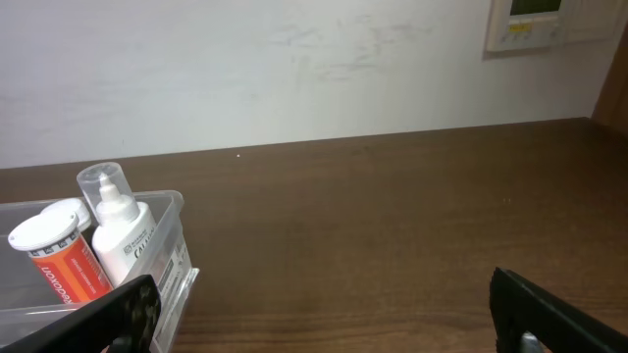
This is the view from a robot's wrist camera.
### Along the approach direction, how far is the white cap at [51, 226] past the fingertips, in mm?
about 93 millimetres

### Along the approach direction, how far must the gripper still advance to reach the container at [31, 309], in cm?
about 7.1 centimetres

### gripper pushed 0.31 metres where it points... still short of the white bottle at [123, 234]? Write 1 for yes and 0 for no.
0

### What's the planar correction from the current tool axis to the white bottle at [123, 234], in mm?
146 millimetres left and 72 millimetres down

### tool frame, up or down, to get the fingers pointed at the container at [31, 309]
down

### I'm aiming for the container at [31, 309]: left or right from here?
left

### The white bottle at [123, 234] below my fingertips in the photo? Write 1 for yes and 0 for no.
0

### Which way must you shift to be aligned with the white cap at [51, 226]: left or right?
left

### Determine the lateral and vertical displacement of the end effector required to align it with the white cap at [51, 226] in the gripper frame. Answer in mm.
163 millimetres left and 39 millimetres down

